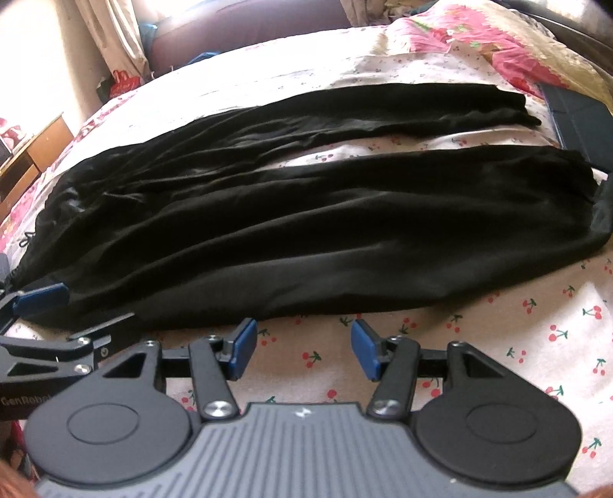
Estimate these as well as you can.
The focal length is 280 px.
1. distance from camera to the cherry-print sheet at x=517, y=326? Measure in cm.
14.1 centimeters
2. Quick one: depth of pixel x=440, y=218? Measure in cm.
19.6 centimeters
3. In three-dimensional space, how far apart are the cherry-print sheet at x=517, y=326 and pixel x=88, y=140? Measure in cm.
101.0 centimeters
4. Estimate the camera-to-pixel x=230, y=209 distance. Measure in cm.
24.2 centimeters
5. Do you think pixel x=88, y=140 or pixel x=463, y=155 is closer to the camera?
Pixel x=463, y=155
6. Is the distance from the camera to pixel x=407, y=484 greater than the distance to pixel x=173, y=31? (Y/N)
N
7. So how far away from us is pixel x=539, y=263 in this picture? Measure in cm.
15.0 centimeters
